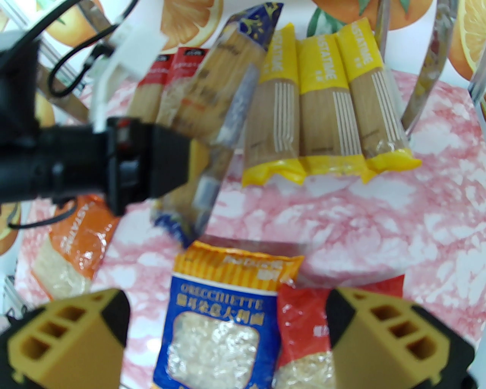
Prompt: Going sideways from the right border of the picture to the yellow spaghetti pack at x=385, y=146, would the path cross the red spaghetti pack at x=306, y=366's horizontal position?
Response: no

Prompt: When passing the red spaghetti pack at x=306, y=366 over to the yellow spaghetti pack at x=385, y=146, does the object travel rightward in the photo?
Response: yes

